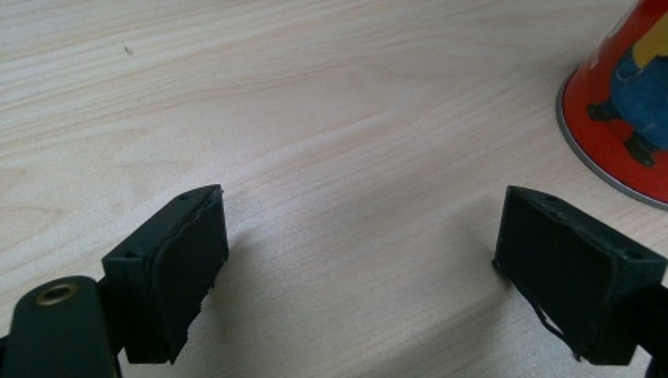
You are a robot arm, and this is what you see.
Find the depth of the bare counter @ (315, 101).
Answer: 13.1 centimeters
How far is the spot at pixel (520, 174) from me, looking through this camera?
Answer: 11.6 centimeters
is the spot at pixel (490, 296) closer than 8 centimeters to the camera
Write 1 for yes and 0 for no.
Answer: 0
Which lies at a shorter distance from the camera: the spot at pixel (525, 336) or the spot at pixel (459, 65)?
Answer: the spot at pixel (525, 336)
Work out whether the spot at pixel (460, 240) or the spot at pixel (459, 59) is the more distant one.
Answer: the spot at pixel (459, 59)
